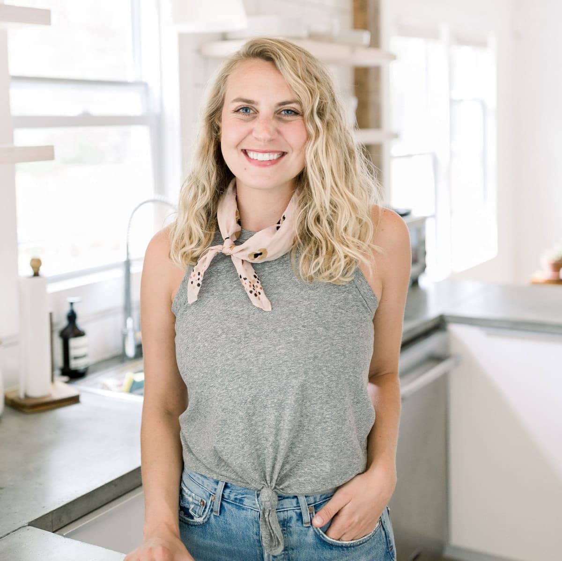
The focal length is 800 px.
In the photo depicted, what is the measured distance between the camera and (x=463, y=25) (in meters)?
5.69

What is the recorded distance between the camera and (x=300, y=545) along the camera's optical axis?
140cm

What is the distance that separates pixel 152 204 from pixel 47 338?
0.96 metres

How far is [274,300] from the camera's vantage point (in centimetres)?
143

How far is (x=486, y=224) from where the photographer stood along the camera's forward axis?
6.45 meters

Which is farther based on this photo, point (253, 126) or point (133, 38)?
point (133, 38)

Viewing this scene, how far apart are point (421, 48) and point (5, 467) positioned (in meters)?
4.35

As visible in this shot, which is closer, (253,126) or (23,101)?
(253,126)

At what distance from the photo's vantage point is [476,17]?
591 cm

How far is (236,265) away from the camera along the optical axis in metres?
1.44

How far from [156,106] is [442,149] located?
3045mm

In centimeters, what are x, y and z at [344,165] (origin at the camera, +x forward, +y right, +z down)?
(153, 12, -22)

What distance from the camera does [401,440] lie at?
271 centimetres

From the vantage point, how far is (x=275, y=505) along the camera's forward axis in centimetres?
138

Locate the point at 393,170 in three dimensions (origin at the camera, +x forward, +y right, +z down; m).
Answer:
(5.09, 0.72, -0.71)

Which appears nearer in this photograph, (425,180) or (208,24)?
(208,24)

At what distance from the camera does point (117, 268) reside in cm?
288

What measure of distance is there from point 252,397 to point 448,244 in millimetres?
4426

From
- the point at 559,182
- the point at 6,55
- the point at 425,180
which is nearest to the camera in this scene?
the point at 6,55

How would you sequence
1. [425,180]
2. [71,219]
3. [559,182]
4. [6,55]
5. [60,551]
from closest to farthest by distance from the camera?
[60,551], [6,55], [71,219], [425,180], [559,182]

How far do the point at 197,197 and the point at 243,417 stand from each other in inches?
17.7

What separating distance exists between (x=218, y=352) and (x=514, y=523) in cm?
199

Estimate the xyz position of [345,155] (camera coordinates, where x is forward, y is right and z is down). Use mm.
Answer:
(1528, 124, -241)
